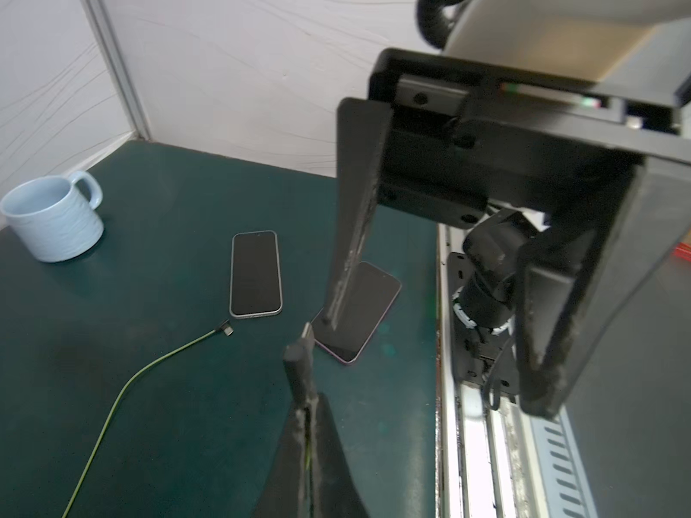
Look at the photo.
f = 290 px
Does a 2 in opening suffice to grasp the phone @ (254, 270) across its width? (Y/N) N
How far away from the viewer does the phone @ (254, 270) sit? Approx. 17.3 in
